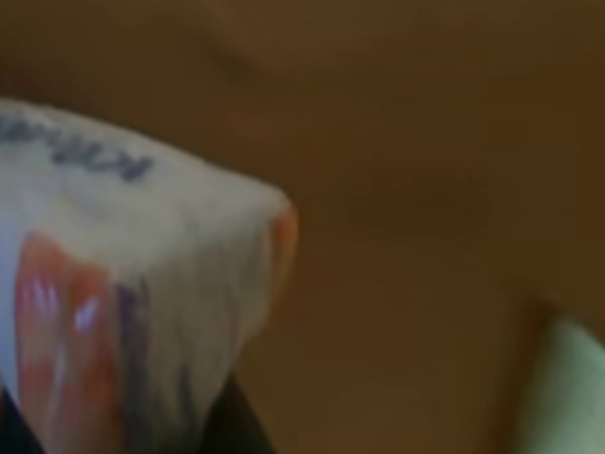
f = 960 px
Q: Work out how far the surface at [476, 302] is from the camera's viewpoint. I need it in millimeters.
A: 401 millimeters.
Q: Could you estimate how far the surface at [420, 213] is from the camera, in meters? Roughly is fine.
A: 0.39 meters.
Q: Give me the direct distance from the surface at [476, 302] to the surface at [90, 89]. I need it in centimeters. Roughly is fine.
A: 18 centimeters.
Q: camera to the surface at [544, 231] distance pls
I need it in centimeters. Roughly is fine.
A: 43 centimeters.
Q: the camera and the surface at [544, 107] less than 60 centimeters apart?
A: Yes.
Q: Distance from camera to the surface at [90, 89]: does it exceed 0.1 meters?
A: Yes.
